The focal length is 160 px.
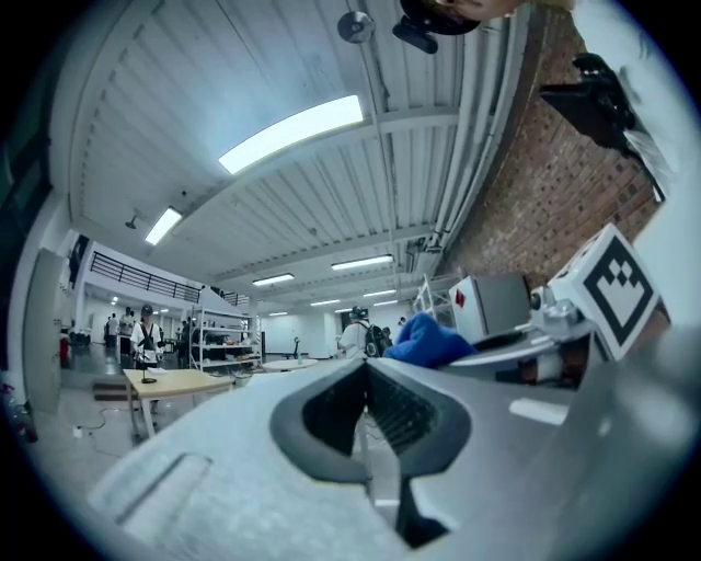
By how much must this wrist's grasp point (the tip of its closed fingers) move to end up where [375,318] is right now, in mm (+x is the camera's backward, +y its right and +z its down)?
(-5428, 610, 1354)

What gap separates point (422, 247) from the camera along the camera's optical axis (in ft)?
10.58

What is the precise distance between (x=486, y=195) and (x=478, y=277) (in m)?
1.05

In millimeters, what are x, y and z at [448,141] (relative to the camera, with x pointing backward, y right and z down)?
(-1294, 957, -1428)

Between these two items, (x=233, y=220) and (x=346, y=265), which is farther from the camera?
(x=346, y=265)

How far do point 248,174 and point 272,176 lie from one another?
326 mm

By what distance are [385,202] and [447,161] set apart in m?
0.97

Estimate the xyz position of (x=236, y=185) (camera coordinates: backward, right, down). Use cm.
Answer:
(-133.8, -125.4, -95.3)

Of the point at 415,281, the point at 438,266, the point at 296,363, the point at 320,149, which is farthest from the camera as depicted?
the point at 415,281

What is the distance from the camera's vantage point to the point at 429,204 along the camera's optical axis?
2272mm

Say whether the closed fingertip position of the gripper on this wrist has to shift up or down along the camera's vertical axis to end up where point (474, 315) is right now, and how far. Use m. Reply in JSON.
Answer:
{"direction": "down", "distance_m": 0.248}

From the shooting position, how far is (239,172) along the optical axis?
52.14 inches

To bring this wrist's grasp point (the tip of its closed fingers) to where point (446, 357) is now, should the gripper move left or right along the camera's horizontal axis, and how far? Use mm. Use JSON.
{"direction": "right", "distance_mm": 67}

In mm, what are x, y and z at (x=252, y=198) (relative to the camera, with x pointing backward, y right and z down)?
(-1774, -1342, -1011)

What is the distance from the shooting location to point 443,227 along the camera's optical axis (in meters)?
2.26

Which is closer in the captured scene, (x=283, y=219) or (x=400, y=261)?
(x=283, y=219)

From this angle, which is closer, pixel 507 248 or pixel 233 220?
pixel 507 248

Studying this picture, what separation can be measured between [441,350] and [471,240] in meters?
2.54

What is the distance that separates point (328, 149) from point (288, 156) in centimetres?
41.0

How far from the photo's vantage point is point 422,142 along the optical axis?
133.5 cm

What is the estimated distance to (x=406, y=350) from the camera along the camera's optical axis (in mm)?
129

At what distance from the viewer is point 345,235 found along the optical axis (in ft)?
9.47

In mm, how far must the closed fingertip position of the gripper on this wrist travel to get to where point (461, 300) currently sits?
1562

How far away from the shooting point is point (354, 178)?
1.75 meters

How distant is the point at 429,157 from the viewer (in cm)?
150.2

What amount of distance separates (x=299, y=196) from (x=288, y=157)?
2.362 feet

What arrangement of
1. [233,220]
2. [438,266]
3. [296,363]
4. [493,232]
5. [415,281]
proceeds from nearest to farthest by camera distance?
[493,232] < [233,220] < [296,363] < [438,266] < [415,281]
